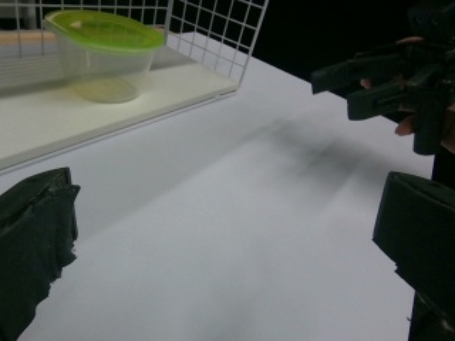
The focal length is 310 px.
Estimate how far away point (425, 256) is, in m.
0.07
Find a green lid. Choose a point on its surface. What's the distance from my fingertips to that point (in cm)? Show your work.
Where the fingertips would meet: pixel (224, 188), depth ≈ 11.2 cm
Green lid: pixel (103, 31), depth ≈ 30.5 cm
Forward = object depth - fingertip depth = 30.5 - 11.2 = 19.3 cm
Right of the fingertips ≈ -10.2 cm
Down from the fingertips ≈ -14.4 cm
Straight-line distance = sqrt(forward^2 + right^2 + down^2) = sqrt(19.3^2 + (-10.2)^2 + (-14.4)^2) = 26.2 cm
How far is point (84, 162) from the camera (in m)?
0.25
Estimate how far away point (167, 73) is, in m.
0.40
